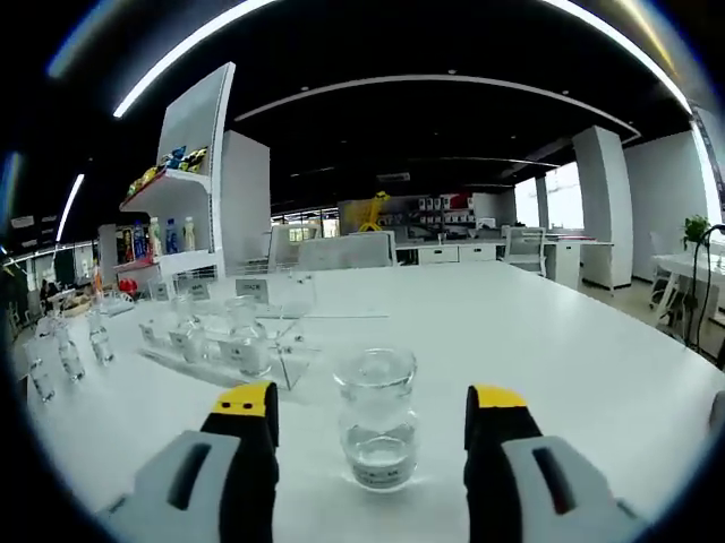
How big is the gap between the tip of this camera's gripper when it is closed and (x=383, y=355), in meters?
0.023

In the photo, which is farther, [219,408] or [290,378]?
[290,378]

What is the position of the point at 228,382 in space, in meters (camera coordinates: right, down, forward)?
(-0.167, 0.128, 0.220)

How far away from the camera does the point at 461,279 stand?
0.687m

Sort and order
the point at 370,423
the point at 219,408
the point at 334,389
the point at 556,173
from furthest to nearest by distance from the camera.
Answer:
1. the point at 556,173
2. the point at 334,389
3. the point at 370,423
4. the point at 219,408

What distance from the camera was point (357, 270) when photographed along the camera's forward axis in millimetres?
1026

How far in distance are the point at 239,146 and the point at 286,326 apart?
3.497 m

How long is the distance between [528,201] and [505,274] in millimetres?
4813

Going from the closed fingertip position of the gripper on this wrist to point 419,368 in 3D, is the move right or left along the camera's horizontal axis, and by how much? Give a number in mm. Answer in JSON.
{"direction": "right", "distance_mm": 43}

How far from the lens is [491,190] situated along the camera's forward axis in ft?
15.679

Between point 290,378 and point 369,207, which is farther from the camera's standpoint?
point 369,207

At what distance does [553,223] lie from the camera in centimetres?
377.7

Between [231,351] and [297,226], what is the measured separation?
1.418 meters

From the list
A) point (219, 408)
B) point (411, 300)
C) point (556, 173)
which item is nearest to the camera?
point (219, 408)

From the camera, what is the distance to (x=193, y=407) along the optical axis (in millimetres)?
165

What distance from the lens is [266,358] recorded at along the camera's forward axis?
0.731 feet

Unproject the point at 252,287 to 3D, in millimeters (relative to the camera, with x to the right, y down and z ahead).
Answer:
(-143, 18, 260)

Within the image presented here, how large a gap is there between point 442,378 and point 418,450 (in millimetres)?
101

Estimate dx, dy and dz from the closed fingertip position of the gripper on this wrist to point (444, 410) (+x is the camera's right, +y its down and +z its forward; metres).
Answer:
(0.052, 0.064, 0.048)

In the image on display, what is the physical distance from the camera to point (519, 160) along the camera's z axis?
13.057ft

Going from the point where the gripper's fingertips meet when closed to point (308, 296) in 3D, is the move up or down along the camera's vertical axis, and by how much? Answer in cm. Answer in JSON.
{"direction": "up", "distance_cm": 2.7}

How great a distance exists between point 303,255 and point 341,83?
2281 mm

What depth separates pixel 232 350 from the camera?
0.727 feet

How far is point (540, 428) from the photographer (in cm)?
12.2

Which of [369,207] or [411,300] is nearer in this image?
[411,300]

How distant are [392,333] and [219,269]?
104.6 centimetres

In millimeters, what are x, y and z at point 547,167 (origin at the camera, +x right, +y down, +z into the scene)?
(3760, -2248, 3733)
